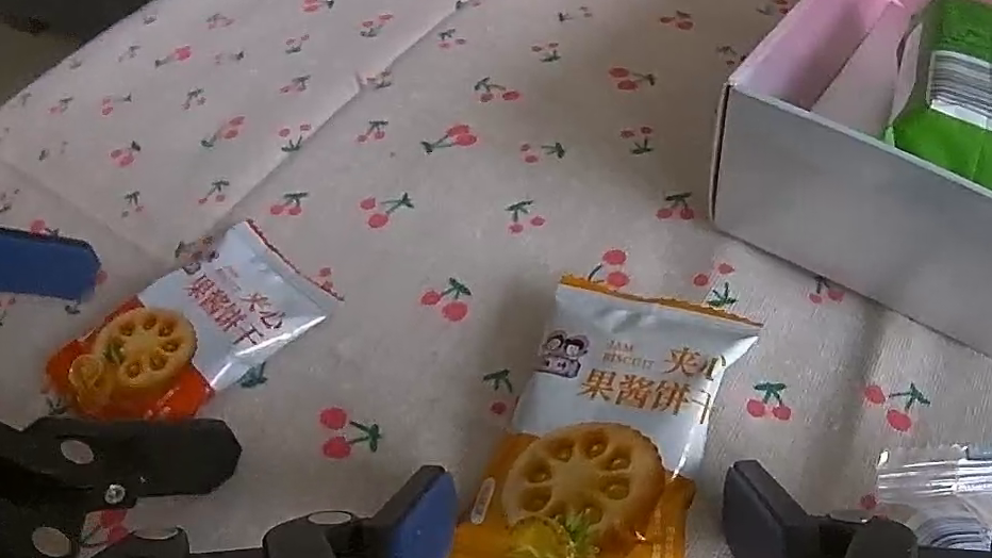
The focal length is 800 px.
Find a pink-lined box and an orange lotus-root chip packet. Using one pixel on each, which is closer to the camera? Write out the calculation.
Pink-lined box: pixel (811, 186), depth ≈ 18.2 cm
Orange lotus-root chip packet: pixel (580, 504), depth ≈ 14.8 cm
Depths: 14.8 < 18.2
Closer to the camera: orange lotus-root chip packet
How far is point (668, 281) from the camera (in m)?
0.203
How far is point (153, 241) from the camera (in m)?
0.219
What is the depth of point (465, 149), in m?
0.242
